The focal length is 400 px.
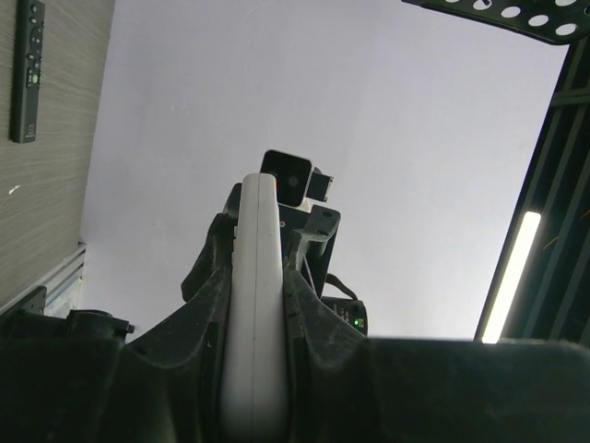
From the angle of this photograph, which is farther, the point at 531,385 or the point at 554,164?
the point at 554,164

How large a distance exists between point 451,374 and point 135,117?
811 millimetres

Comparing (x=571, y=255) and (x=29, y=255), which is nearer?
(x=29, y=255)

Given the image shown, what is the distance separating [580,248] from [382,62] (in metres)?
2.012

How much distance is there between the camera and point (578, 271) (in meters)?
2.100

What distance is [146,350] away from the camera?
0.069 meters

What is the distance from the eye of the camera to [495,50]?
86.6 cm

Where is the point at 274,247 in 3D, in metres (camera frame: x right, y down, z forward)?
(-0.007, 0.009, 0.137)

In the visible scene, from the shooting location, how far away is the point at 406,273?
0.934 metres

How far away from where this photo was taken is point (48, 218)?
0.567 meters

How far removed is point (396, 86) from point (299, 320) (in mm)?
834

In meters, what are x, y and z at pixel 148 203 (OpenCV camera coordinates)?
(-0.297, -0.036, 0.785)

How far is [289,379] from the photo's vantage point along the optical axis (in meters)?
0.090

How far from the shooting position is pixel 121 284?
0.807m

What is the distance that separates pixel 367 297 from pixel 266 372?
0.865 metres

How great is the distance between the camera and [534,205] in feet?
8.150

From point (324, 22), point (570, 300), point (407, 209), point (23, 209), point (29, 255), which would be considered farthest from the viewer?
point (570, 300)
